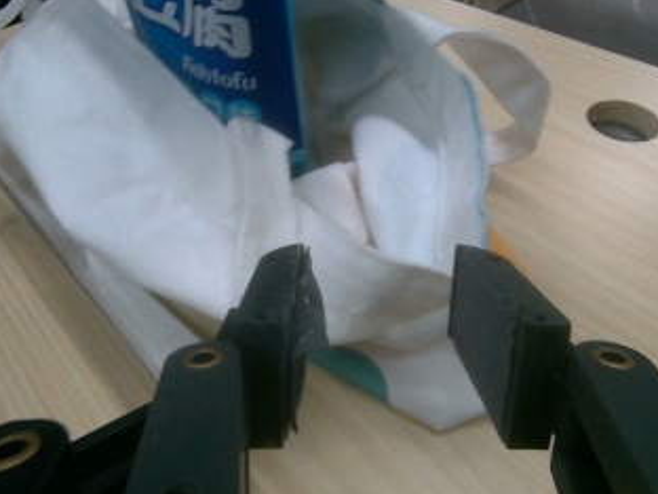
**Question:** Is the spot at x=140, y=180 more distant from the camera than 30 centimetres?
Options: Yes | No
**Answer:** No

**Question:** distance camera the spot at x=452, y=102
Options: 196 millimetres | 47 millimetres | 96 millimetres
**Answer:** 196 millimetres

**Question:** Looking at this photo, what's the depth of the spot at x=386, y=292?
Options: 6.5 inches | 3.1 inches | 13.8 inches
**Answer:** 6.5 inches

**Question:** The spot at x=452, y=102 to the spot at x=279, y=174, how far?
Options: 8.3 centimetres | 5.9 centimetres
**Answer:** 8.3 centimetres

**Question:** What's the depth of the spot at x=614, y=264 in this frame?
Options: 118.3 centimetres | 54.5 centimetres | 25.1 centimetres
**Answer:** 25.1 centimetres

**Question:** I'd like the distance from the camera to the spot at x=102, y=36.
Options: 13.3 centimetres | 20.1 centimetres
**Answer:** 20.1 centimetres

